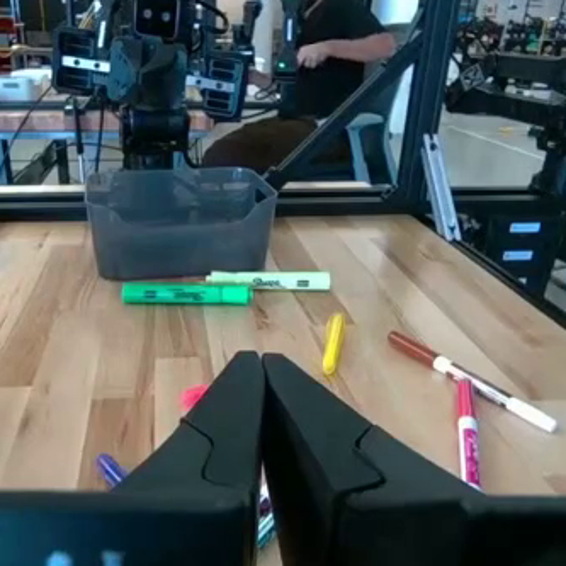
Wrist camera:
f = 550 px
> Scanning the photo bottom row first and moving up, which gets encountered later, the pink marker located at [464, 424] or the green marker located at [140, 291]?
the green marker
> Fill the blank with right or left so the sentence is correct for the camera view: 'The gripper is not to the ___ of the green marker located at [140, 291].'
left
> Turn the picture a full 360 degrees. Is the green marker located at [140, 291] now to the right or left of the pink marker located at [464, 424]?
left
> If the pink marker located at [464, 424] were slid right in the camera's view with the gripper held still, would the two get closer?
no
